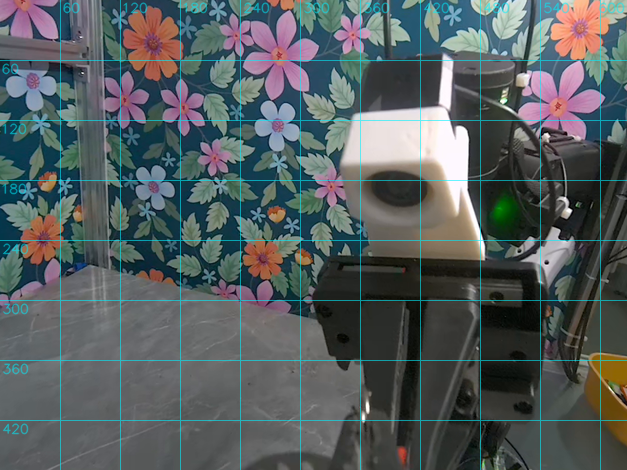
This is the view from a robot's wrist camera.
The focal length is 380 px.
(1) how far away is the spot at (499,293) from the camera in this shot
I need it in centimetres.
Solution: 15.8 cm.
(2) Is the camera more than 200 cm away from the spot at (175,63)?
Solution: No.
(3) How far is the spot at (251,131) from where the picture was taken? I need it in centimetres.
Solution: 77.2 cm.
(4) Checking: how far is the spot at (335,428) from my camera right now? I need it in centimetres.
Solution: 55.1 cm.
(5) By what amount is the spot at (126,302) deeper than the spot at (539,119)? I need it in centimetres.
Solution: 16.3 cm.
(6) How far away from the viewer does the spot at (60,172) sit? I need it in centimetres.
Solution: 81.6 cm.
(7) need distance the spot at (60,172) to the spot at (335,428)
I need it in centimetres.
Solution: 68.8 cm.
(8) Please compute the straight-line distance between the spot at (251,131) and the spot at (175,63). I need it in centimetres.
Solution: 18.3 cm.
